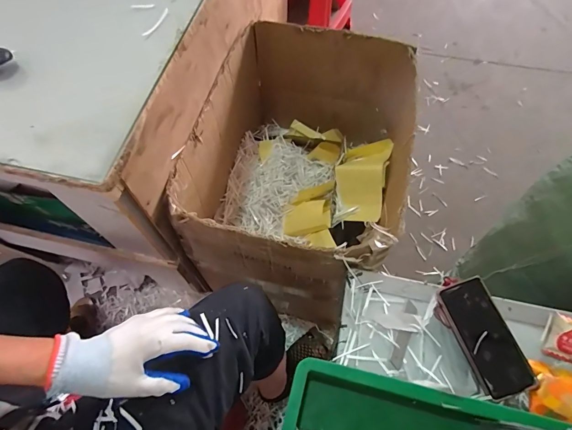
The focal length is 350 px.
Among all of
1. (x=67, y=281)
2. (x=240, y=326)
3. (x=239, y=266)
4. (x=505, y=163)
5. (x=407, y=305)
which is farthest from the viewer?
(x=505, y=163)

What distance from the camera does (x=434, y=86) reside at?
1.48m

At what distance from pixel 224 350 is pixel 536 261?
0.71 meters

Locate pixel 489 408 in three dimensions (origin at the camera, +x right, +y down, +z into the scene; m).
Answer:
(0.251, 0.238, 0.426)

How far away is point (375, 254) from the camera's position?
0.55 meters

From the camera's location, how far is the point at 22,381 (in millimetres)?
322

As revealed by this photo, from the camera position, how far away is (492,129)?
4.536 ft

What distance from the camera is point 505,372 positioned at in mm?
493

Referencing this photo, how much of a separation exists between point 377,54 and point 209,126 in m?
0.44

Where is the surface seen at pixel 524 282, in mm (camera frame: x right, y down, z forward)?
(541, 152, 784)

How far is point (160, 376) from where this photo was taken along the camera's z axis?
0.38 meters

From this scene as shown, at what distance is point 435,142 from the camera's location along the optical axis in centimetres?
134.3

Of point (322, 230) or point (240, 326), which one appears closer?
point (240, 326)

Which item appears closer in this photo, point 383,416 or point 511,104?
point 383,416

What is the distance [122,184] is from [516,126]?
4.905 ft

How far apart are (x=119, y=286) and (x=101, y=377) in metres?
0.81

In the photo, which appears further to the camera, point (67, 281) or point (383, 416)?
point (67, 281)

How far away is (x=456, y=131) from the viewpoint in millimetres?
1380

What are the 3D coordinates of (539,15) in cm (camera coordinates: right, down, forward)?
(122.7, -96.4, 167.1)

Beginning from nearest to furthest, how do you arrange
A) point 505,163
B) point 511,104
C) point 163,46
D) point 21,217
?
point 163,46 → point 21,217 → point 505,163 → point 511,104

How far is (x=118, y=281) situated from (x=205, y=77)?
72.9 cm

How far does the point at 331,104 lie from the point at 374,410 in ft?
2.60

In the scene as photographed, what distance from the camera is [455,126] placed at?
4.575 feet
